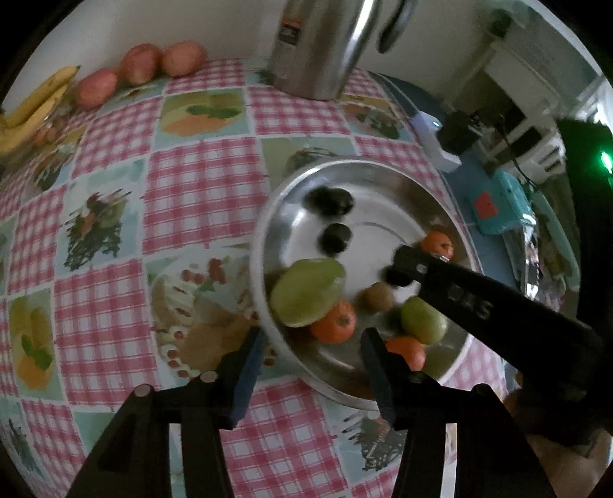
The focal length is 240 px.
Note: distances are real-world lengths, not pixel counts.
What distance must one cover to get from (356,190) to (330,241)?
0.073m

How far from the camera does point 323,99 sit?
0.927 feet

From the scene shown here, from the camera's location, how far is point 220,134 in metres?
0.218

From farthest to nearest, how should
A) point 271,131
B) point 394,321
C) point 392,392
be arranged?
point 271,131 → point 394,321 → point 392,392

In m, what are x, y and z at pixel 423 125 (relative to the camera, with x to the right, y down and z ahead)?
(0.187, -0.237, 0.302)

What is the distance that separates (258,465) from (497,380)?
0.315m

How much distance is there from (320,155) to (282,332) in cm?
19.6

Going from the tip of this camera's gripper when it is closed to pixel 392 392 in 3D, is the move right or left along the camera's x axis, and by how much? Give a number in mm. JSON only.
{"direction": "right", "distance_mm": 28}

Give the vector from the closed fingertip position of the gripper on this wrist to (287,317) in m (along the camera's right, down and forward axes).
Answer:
(-0.014, -0.005, 0.016)

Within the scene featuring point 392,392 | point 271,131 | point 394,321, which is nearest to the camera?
point 392,392

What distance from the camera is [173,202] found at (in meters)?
0.186

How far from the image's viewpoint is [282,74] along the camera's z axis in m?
0.245

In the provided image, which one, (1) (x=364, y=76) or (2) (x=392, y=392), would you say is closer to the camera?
(2) (x=392, y=392)

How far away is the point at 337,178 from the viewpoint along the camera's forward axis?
217 millimetres

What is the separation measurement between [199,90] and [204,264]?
26.2 cm

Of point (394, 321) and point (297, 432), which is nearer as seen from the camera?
point (297, 432)

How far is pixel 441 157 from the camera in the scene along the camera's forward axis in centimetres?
28.4

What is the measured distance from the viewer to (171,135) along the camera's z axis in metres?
0.202

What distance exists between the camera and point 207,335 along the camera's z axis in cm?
16.6

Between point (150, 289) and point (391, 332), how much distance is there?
0.713 ft

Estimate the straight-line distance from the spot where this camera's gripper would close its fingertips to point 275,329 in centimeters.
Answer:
3.0

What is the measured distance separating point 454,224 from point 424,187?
5.4cm

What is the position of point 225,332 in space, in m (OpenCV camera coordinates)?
(-0.066, 0.049, 0.171)

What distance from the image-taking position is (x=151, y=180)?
0.605 feet

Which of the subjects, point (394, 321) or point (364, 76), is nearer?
point (394, 321)

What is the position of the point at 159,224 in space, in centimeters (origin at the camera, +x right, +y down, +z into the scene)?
(-13.5, -4.0, 17.7)

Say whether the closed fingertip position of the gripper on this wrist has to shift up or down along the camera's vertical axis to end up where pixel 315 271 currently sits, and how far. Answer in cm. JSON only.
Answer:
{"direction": "up", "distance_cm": 3.3}
